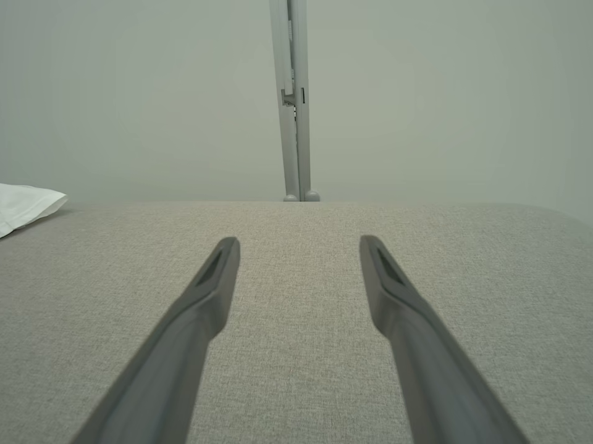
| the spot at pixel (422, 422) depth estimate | 6.1 cm |
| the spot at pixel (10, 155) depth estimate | 80.9 cm |
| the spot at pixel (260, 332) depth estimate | 24.2 cm |
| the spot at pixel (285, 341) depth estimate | 23.4 cm |
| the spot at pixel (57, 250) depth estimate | 36.5 cm |
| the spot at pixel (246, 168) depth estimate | 76.8 cm |
